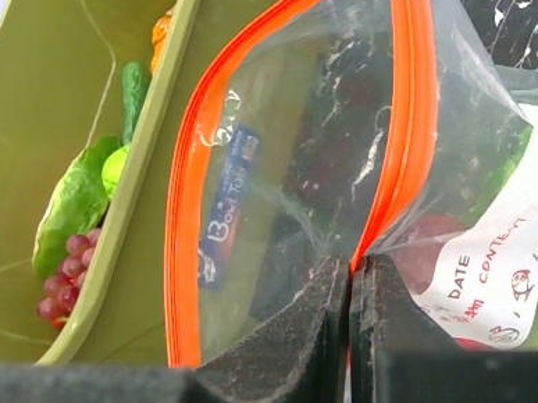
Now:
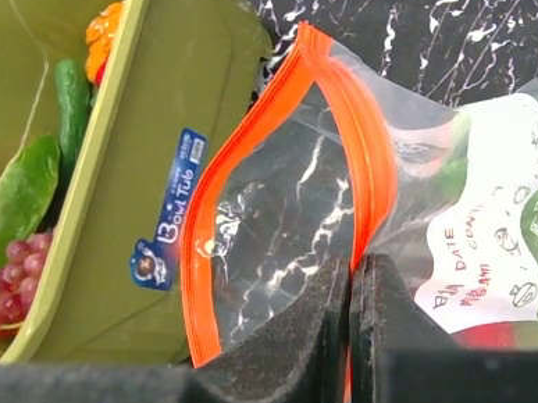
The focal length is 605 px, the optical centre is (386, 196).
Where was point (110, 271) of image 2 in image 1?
[158, 268]
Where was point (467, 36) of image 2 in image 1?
[535, 29]
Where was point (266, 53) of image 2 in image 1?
[324, 50]
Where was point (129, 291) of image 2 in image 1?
hidden
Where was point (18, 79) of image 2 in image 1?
[87, 78]
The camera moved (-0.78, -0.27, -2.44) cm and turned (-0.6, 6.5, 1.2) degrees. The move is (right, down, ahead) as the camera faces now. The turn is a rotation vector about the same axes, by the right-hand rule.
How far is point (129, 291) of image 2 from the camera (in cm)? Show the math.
Same point in image 1: hidden, so can't triangulate
Depth by eye ≈ 40.9 cm
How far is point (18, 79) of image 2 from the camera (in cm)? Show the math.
Same point in image 1: (87, 78)
Lens distortion: small
With the camera's turn undone = (87, 78) rotated by (0.6, -6.5, -1.2) degrees = (-7, 71)
Parallax in x = -7 − 18 = -25 px
Pixels from centre = -7 − 386 = -393 px
Depth = (focal length × move right − pixels from centre × move ahead) / parallax = (605 × (-0.78) − (-393) × (-2.44)) / (-25) = (-471.9 − 958.92) / (-25) = -1430.82 / (-25) = 57.2 cm
